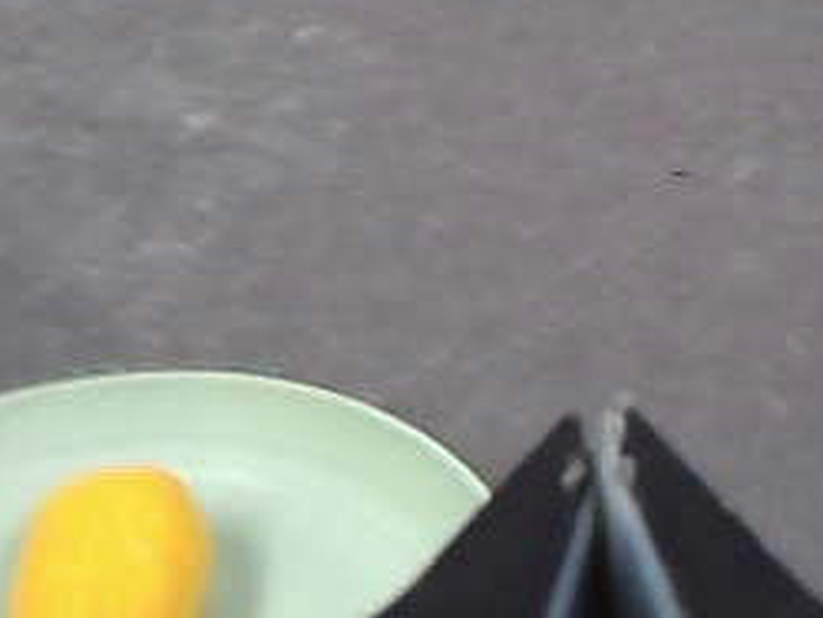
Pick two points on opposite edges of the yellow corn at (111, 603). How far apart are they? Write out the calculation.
Real span ≈ 3.9 cm
Opposite edges: (11, 595), (199, 611)
Span in the image = sqrt((199 - 11)^2 + (611 - 595)^2) = 189 px
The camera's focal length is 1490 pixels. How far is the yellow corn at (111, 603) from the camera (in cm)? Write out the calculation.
Distance = focal length * real span / span in the image = 1490 * 3.9 / 189 = 30.7 cm
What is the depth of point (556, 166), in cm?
55.5
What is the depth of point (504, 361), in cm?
45.3
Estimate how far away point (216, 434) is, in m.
0.398
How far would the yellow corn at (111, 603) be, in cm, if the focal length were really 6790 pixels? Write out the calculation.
Distance = focal length * real span / span in the image = 6790 * 3.9 / 189 = 140.1 cm
